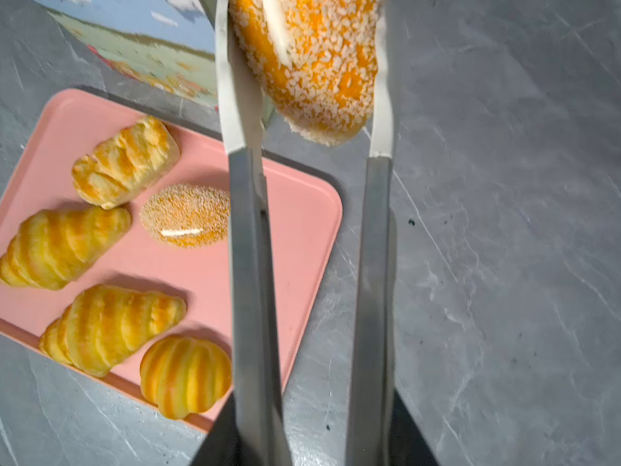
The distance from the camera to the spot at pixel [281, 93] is 10.9 cm.
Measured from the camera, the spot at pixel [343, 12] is 9.2 cm away.
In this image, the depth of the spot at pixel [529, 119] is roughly 39.9 cm.
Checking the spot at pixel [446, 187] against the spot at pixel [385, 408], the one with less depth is the spot at pixel [385, 408].
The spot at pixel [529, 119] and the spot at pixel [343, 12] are 39.4 cm apart.
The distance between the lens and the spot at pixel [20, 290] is 41.8 cm.
